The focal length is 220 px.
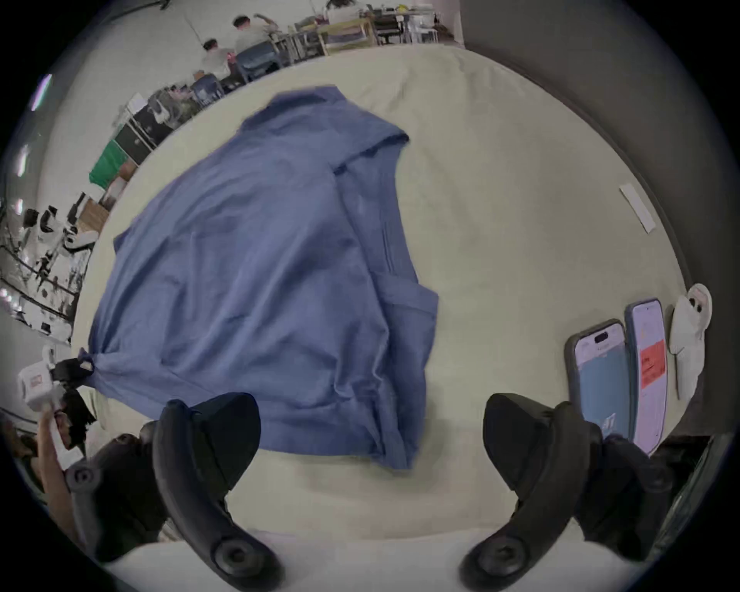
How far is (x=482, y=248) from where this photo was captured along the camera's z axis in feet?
1.23
